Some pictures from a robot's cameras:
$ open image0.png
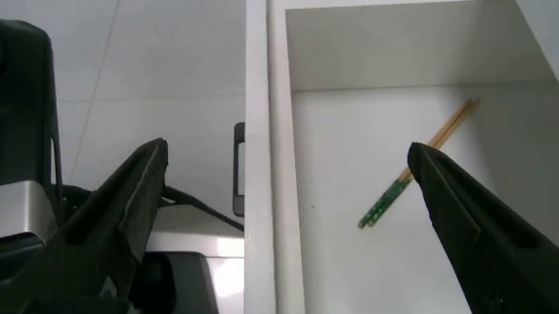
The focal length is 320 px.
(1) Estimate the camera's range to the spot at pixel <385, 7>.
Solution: It's roughly 31.3 cm from the lens.
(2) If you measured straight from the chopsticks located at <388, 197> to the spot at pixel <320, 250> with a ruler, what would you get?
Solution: Straight line: 10.0 cm.
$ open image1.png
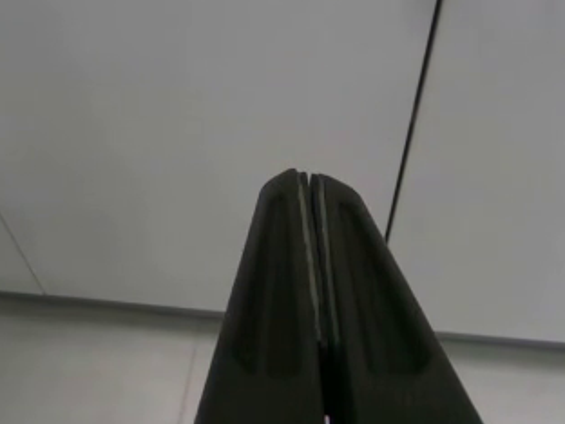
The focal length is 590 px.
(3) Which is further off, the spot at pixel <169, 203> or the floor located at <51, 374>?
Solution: The farther one is the floor located at <51, 374>.
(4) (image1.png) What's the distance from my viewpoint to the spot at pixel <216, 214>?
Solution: About 58.0 cm.
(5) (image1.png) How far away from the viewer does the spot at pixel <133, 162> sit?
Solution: About 52.9 cm from the camera.
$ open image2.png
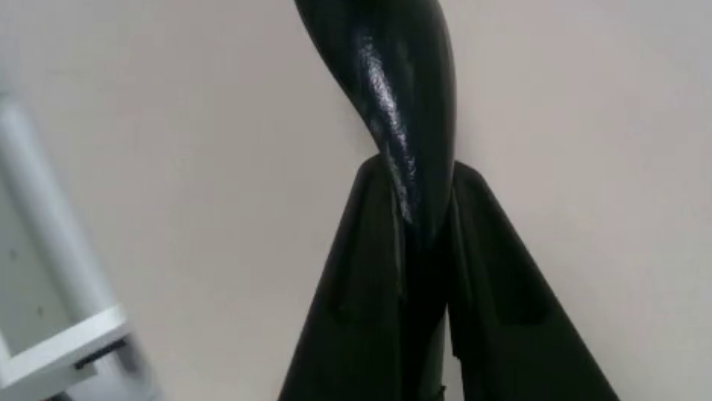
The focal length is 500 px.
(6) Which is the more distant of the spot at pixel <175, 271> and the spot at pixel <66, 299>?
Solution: The spot at pixel <66, 299> sits farther back.
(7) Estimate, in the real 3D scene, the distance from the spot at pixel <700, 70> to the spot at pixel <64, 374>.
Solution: I get 60.1 cm.
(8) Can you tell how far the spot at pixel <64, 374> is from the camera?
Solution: Estimated at 52.0 cm.
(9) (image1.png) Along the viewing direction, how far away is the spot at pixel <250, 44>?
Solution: I'd estimate 42.2 cm.
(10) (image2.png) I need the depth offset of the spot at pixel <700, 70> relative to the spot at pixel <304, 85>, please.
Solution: My estimate is 5.3 cm.
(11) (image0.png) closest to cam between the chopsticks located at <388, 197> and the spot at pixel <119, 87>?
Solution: The chopsticks located at <388, 197> is the nearer one.
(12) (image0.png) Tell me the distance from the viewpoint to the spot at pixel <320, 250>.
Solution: It's roughly 35.5 cm from the lens.
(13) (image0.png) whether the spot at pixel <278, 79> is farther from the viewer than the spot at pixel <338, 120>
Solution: no
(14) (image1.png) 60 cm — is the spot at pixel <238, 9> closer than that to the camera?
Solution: yes
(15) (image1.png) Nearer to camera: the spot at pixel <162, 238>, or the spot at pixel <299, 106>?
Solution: The spot at pixel <299, 106> is closest.
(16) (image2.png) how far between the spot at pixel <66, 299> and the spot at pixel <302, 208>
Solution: 47.0 cm or so.
